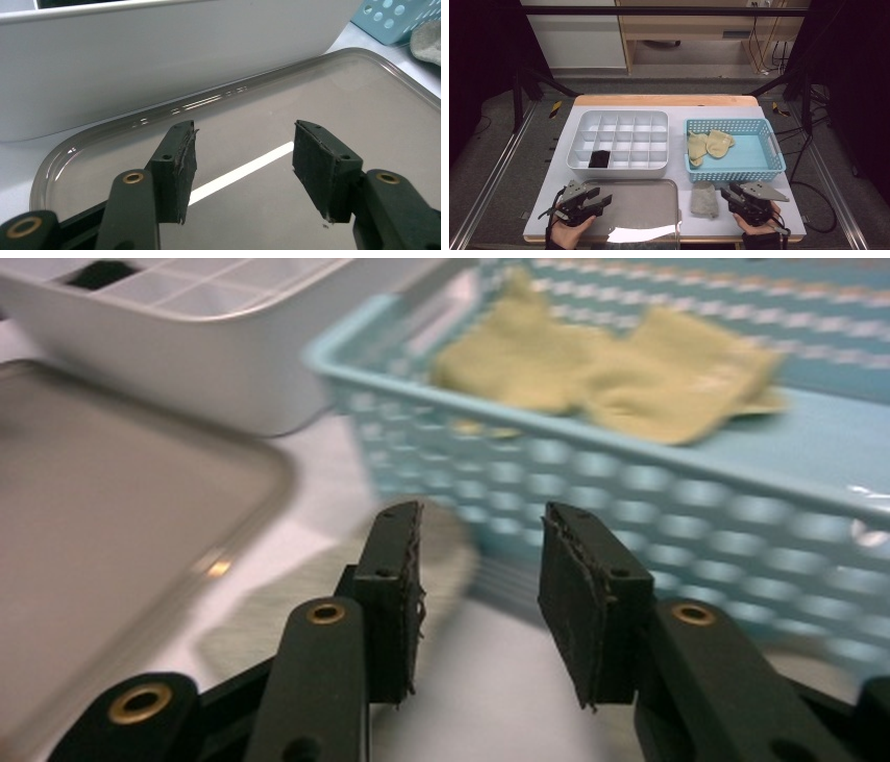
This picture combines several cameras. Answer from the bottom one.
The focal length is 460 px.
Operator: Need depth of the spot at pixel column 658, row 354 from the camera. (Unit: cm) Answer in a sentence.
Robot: Seen from the camera, the spot at pixel column 658, row 354 lies at a depth of 26.8 centimeters.
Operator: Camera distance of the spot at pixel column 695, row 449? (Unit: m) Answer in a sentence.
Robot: From the lens, the spot at pixel column 695, row 449 is about 0.238 meters away.
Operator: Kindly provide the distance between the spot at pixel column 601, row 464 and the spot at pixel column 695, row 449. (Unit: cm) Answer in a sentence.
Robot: The estimated distance from the spot at pixel column 695, row 449 to the spot at pixel column 601, row 464 is 13.1 centimeters.
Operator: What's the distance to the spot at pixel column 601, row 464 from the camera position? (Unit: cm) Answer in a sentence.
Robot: From the lens, the spot at pixel column 601, row 464 is about 13.9 centimeters away.
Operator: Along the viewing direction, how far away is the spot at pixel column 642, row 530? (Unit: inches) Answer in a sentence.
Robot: The camera sees the spot at pixel column 642, row 530 at a depth of 5.9 inches.
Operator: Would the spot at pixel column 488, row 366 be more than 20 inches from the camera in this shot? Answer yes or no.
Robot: No
